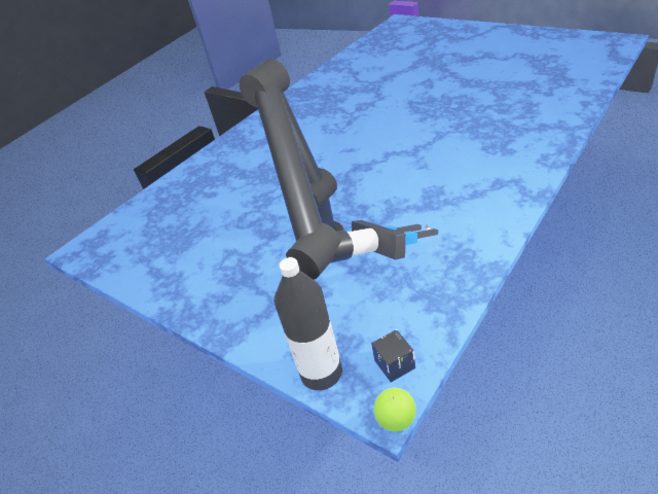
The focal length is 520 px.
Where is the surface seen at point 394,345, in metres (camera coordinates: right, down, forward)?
(0.129, 0.193, 1.020)

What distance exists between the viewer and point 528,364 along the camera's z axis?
176.1cm

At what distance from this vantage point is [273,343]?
3.801 ft

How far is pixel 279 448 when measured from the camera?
1701 millimetres

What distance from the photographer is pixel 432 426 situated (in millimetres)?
1659

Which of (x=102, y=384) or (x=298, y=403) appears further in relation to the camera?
(x=102, y=384)

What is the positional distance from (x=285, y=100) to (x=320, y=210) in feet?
0.91

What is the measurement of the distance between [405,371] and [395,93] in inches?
49.22

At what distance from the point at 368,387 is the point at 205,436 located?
967mm

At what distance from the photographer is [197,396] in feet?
6.26

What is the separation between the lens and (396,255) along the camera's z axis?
1.01 metres

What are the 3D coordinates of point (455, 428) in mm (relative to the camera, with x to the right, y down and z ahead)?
(405, 578, 1639)

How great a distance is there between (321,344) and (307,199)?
27.5 centimetres

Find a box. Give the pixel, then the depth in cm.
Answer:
(394, 355), 100.2 cm

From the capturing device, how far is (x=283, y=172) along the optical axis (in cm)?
102.9

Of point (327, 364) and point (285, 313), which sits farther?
point (327, 364)

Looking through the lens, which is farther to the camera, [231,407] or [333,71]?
[333,71]

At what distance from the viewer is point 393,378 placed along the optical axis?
3.362 ft

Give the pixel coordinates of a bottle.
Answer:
(307, 327)
